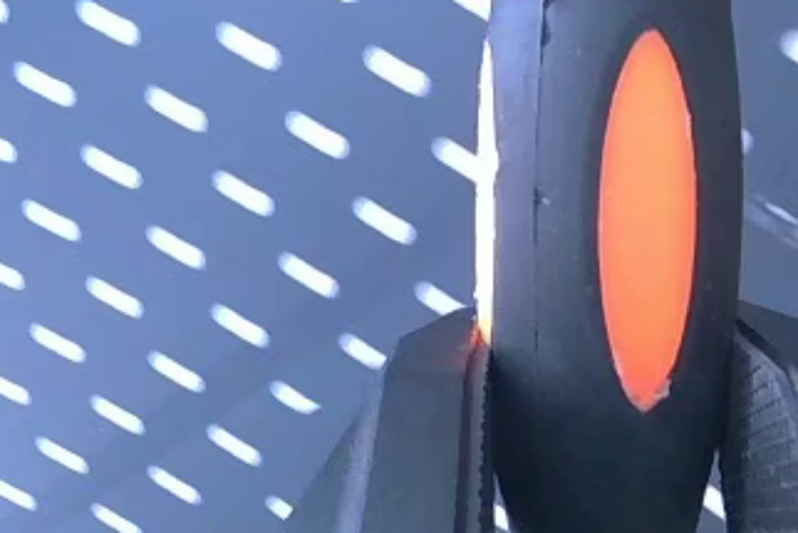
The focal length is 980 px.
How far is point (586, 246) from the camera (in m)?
0.079
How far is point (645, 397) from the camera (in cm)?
8.1
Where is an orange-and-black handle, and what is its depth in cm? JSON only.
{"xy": [608, 102], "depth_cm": 7.8}
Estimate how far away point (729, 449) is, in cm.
8.9
